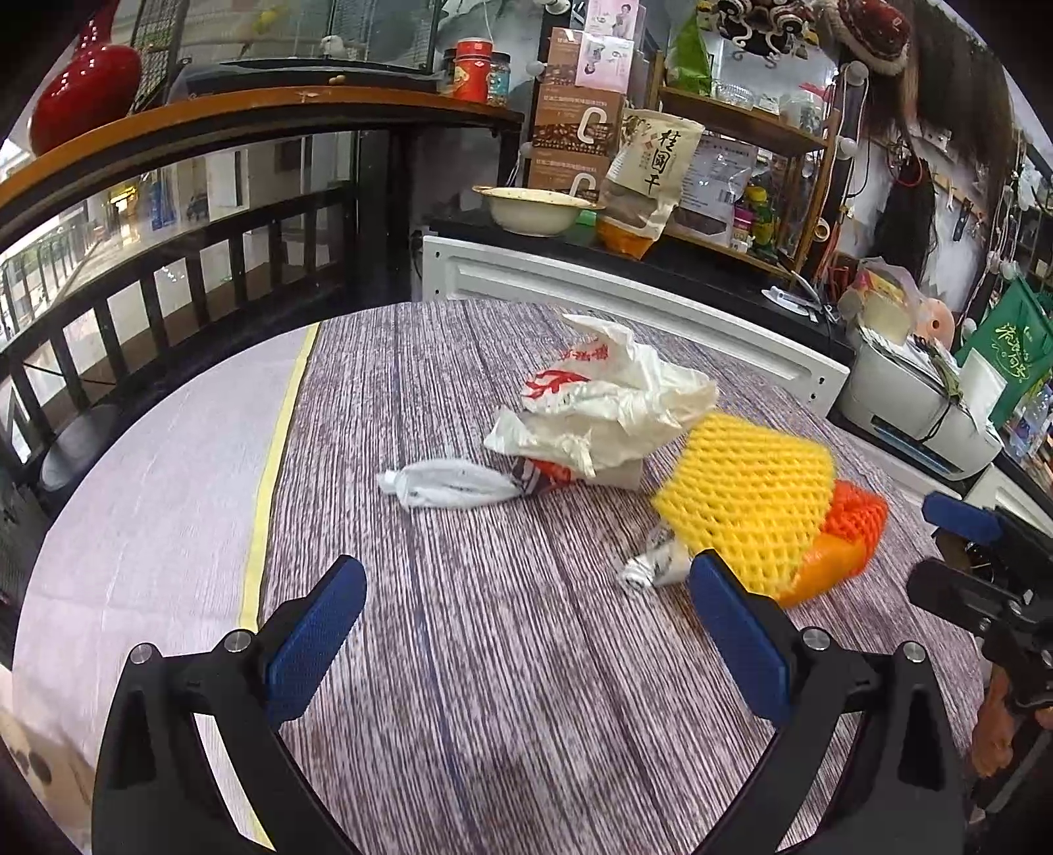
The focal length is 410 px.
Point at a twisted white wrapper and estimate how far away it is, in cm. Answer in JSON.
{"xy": [448, 487], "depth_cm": 23.2}
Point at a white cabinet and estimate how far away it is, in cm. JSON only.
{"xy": [626, 290], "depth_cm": 58.6}
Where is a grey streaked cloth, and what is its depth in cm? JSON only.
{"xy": [461, 658], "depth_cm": 16.3}
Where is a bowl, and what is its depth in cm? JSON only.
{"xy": [534, 208], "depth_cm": 56.8}
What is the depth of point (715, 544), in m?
0.169
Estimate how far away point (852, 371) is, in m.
0.498
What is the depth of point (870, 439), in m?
0.531
